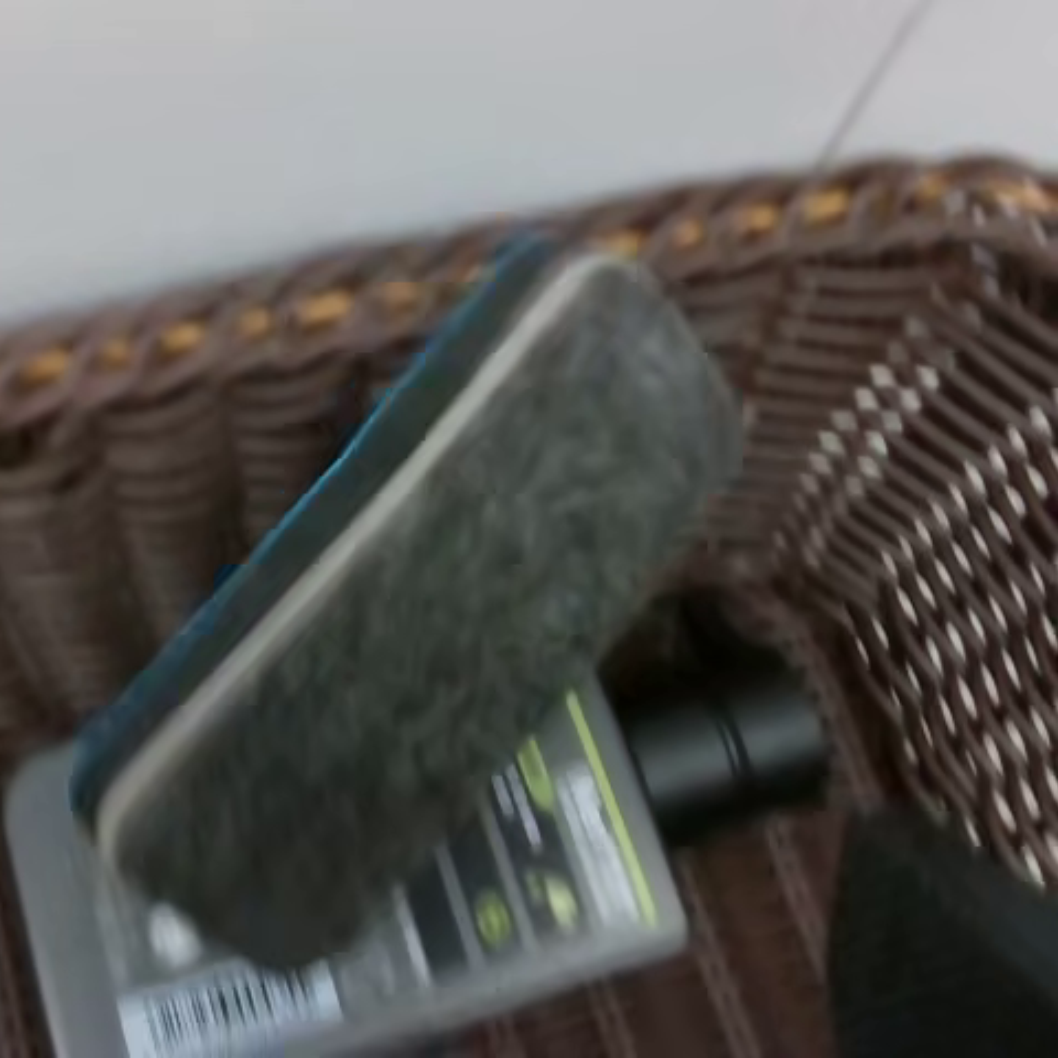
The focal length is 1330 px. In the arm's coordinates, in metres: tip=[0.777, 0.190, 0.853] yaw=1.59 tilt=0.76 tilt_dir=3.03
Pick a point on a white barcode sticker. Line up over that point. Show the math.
White barcode sticker: pixel (234, 1008)
Spot straight below the gripper: (312, 938)
Offset right in the picture ≈ -0.012 m
Offset up in the picture ≈ -0.011 m
Picture right, in the arm's axes = (cos(yaw), sin(yaw)) = (cos(1.59), sin(1.59)) = (-0.019, 1.000)
Picture up, in the arm's axes = (-sin(yaw), cos(yaw)) = (-1.000, -0.019)
Move = offset right * picture right + offset up * picture up = -0.012 * (-0.019, 1.000) + (-0.011) * (-1.000, -0.019) = (0.011, -0.012) m
New position = tip + move = (0.777, 0.190) + (0.011, -0.012) = (0.788, 0.178) m
Distance to move = sqrt(0.011^2 + (-0.012)^2) = 0.016 m
Lined up before moving (within 0.02 m)? 0.016 < 0.02, so yes
